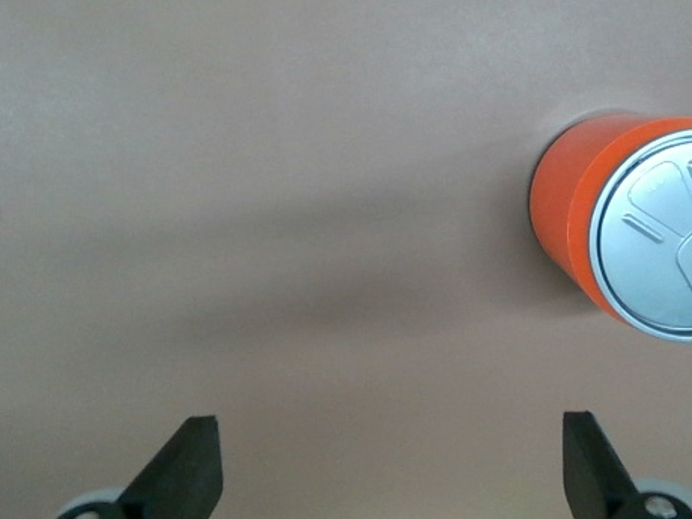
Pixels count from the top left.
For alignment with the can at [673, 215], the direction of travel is right.
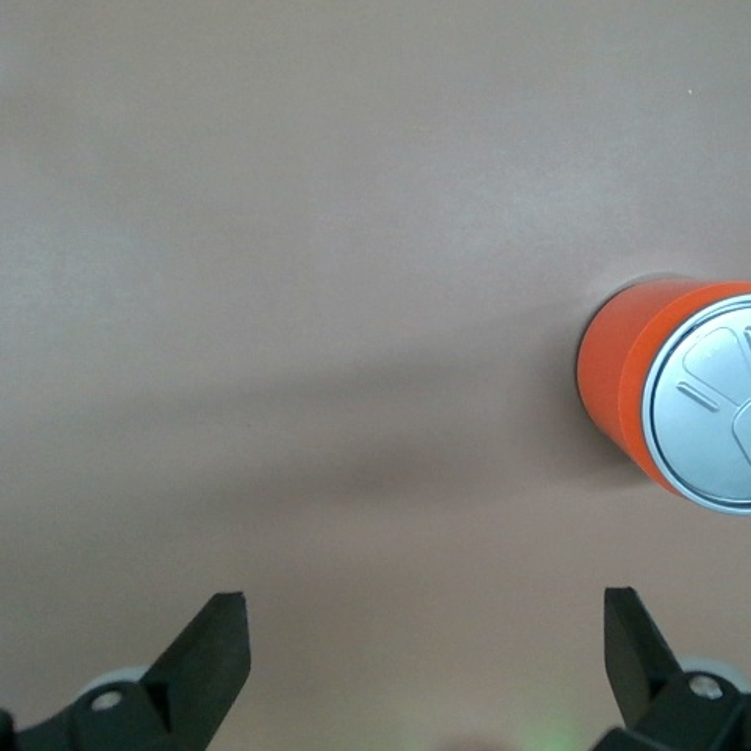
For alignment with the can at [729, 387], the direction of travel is right.
